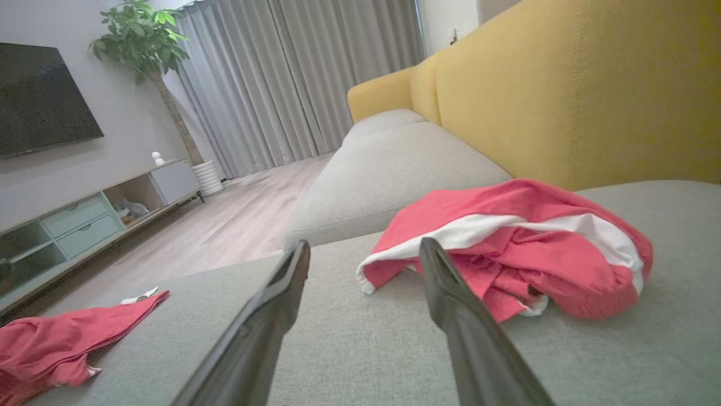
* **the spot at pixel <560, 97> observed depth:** 46.4 cm
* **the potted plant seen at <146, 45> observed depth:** 255.3 cm
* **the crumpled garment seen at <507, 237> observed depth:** 23.1 cm
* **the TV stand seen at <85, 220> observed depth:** 176.3 cm
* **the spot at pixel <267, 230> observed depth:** 166.9 cm
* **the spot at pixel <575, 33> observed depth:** 41.4 cm
